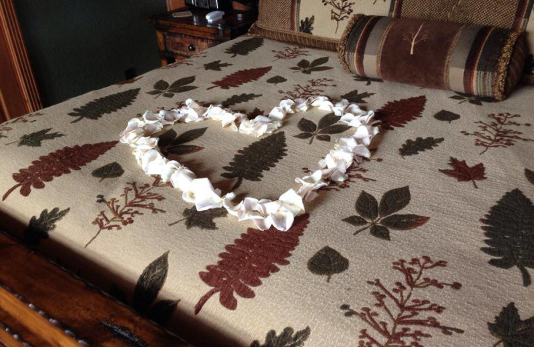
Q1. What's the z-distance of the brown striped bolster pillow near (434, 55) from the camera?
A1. 201.6 centimetres

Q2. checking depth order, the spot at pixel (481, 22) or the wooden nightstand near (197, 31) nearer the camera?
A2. The spot at pixel (481, 22)

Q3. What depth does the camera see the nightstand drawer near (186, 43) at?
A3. 301.7 centimetres

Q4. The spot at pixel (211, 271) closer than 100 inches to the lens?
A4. Yes

